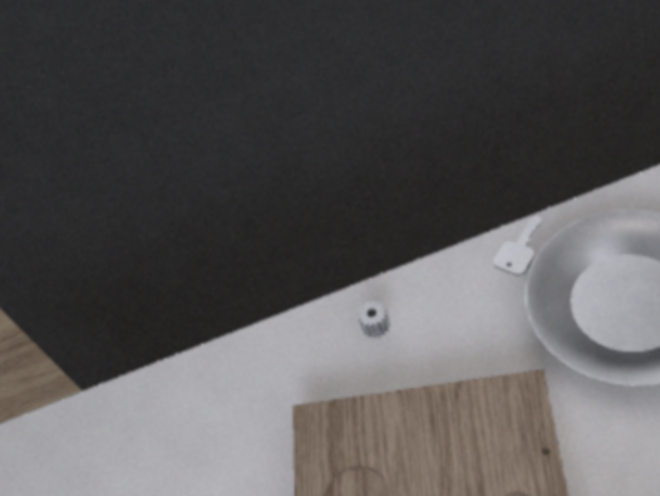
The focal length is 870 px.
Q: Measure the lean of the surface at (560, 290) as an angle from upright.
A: Approximately 63 degrees
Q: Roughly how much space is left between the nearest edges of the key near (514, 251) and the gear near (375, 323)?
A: Approximately 0.09 meters
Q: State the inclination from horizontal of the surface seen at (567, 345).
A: Approximately 19 degrees
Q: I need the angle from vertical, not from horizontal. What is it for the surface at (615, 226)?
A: Approximately 72 degrees
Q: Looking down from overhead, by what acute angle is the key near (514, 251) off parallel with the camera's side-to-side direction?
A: Approximately 57 degrees
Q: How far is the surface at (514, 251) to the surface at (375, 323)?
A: Approximately 0.12 meters
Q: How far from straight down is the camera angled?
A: Approximately 39 degrees
